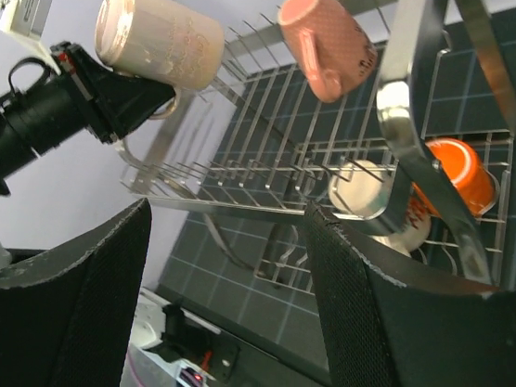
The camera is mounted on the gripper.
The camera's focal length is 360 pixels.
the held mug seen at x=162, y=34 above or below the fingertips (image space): above
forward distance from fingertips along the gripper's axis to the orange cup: 20.1 cm
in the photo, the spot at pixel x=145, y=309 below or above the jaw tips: below
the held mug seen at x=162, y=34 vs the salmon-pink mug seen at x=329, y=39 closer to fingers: the salmon-pink mug
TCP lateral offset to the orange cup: right by 28.3 cm
